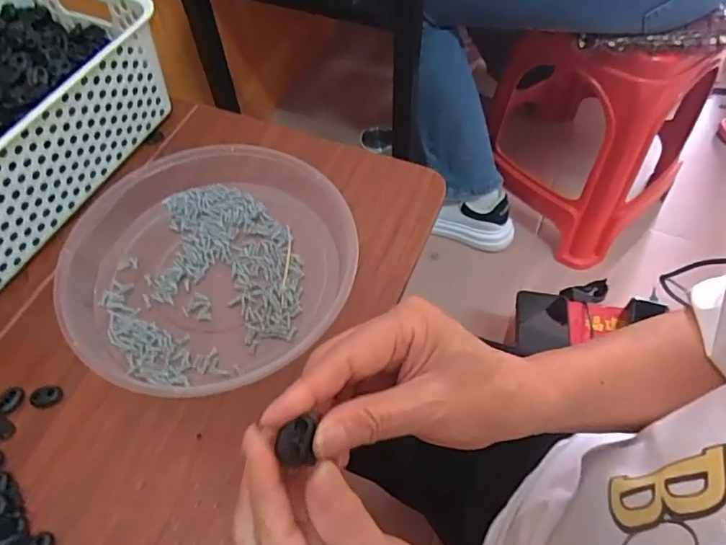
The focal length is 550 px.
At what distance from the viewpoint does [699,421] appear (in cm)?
26.1

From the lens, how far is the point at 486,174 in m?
1.04

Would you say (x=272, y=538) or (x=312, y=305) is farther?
(x=312, y=305)

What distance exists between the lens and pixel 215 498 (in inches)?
14.89

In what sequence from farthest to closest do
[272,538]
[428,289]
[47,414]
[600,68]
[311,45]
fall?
1. [311,45]
2. [428,289]
3. [600,68]
4. [47,414]
5. [272,538]

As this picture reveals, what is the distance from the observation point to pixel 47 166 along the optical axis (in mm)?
461

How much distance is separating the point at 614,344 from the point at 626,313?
0.54 m

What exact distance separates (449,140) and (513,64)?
16.6 centimetres

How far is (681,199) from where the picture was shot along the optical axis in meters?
1.16

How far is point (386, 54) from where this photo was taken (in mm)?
1525

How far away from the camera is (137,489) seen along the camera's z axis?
0.38 meters

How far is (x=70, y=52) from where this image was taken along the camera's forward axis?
0.53m

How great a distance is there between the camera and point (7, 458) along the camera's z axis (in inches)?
15.50

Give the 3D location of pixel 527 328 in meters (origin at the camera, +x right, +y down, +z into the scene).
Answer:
(0.247, 0.084, 0.826)

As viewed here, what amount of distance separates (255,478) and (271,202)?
1.065 feet

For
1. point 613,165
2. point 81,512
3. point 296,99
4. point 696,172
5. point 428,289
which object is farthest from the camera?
point 296,99

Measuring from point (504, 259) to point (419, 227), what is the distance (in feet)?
2.14

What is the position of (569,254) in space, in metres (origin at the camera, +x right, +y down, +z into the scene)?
(0.405, -0.035, 1.079)

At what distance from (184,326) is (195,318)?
0.034 ft

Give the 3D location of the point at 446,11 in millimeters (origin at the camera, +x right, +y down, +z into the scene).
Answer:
(131, -411, 868)

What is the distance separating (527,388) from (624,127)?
0.79 meters

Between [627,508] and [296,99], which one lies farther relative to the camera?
[296,99]

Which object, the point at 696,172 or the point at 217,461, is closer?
the point at 217,461
